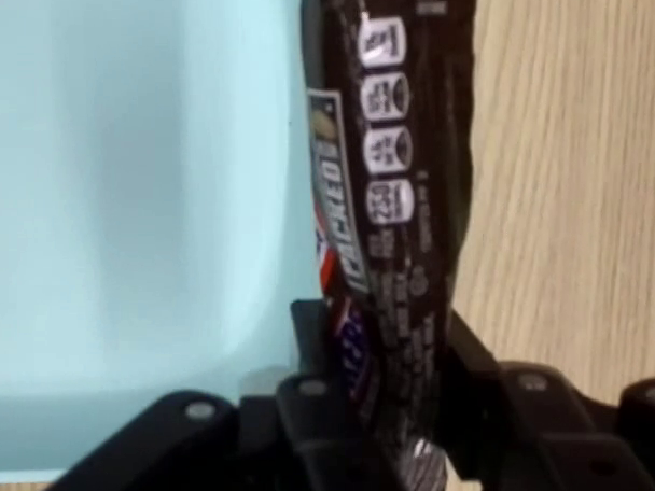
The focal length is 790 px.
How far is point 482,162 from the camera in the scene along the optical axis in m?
0.265

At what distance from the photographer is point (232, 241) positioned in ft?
0.814

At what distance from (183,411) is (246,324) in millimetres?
135

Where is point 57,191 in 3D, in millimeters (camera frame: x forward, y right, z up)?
(232, -82, 17)

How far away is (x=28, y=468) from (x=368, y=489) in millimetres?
161

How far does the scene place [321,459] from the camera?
0.099 metres

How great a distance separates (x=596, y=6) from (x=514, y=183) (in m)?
0.060

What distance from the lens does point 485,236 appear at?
27.1 cm

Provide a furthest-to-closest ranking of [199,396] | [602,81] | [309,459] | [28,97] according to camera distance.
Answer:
[602,81]
[28,97]
[199,396]
[309,459]

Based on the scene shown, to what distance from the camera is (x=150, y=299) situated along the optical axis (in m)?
0.245

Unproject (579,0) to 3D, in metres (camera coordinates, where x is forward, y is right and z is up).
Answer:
(0.263, 0.078, 0.077)

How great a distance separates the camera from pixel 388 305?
137 millimetres

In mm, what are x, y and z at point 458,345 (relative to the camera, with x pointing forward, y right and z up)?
(148, 24, -18)

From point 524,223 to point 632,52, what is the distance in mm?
64

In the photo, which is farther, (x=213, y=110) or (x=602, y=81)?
(x=602, y=81)

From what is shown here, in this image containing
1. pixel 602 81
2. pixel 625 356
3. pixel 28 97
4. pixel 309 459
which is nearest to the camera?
pixel 309 459

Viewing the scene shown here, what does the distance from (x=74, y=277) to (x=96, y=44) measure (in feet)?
0.233

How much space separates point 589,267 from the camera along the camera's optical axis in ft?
0.925

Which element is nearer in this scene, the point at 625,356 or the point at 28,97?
the point at 28,97

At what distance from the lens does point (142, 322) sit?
0.246 meters

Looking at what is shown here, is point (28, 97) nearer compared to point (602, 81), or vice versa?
point (28, 97)

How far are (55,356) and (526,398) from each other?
0.166 metres

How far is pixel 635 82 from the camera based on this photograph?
273 mm
